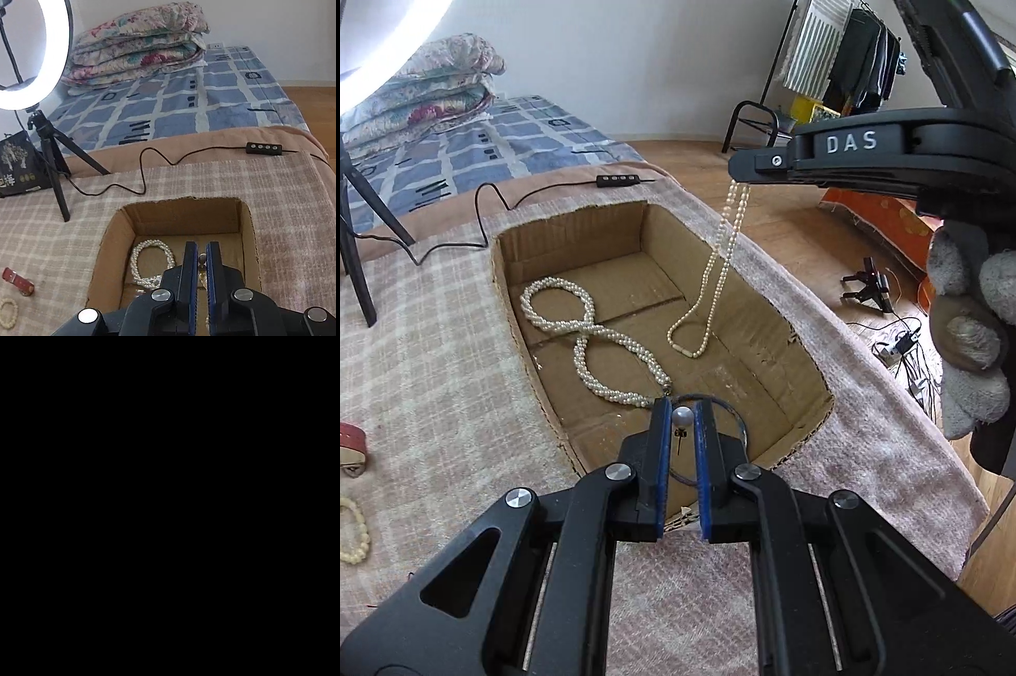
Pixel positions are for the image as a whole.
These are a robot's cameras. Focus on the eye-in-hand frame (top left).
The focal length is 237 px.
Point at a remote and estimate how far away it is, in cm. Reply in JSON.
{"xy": [265, 149], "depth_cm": 42.1}
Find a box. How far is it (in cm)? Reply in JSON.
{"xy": [114, 236], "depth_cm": 27.6}
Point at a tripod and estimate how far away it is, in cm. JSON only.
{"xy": [46, 142], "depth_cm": 33.9}
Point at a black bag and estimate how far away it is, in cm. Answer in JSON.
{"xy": [9, 167], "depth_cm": 41.4}
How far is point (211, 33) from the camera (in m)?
1.212
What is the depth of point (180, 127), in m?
0.567
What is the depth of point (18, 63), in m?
0.236
